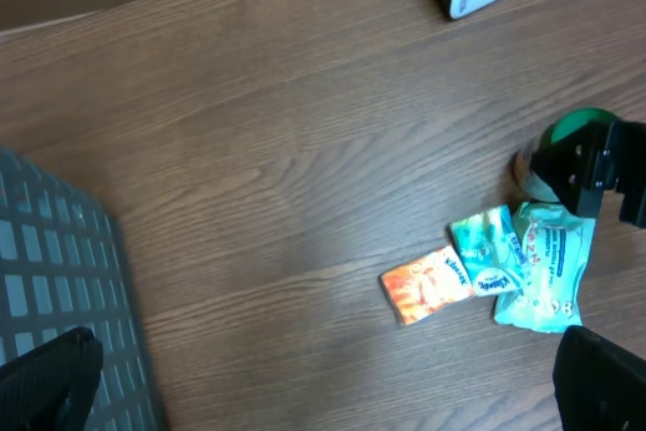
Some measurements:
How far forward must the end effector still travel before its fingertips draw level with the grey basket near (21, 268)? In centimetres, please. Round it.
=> 14
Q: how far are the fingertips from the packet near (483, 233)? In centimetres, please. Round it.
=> 32
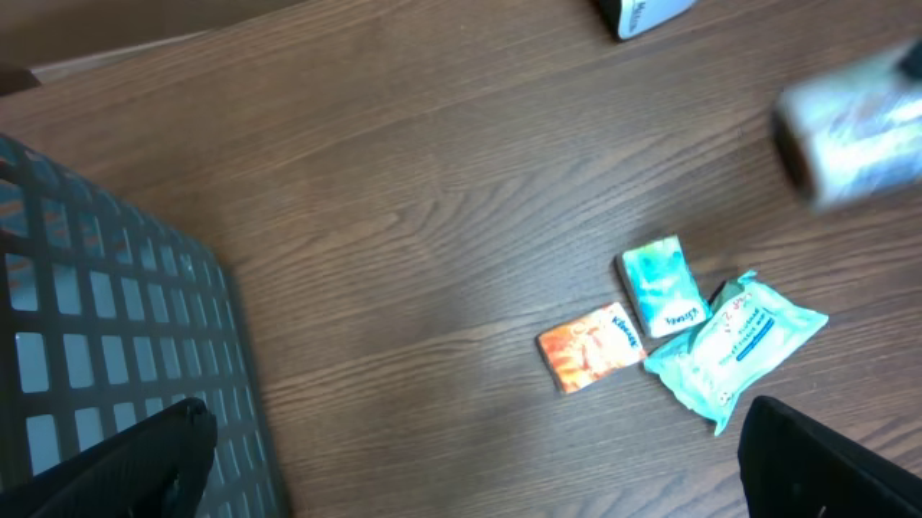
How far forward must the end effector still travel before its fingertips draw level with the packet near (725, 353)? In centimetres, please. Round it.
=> 23
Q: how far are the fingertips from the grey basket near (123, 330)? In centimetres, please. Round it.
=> 25
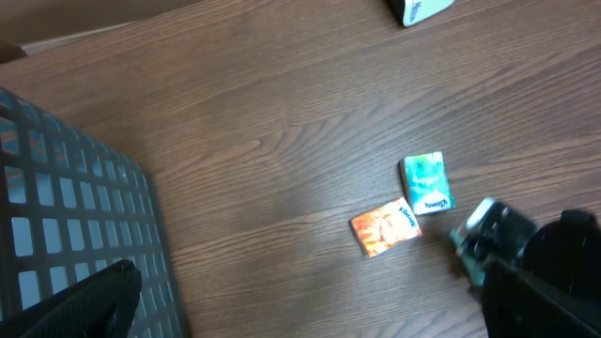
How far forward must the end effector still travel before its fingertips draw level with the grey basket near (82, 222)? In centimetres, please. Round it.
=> 14
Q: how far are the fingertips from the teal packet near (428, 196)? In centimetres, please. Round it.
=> 32
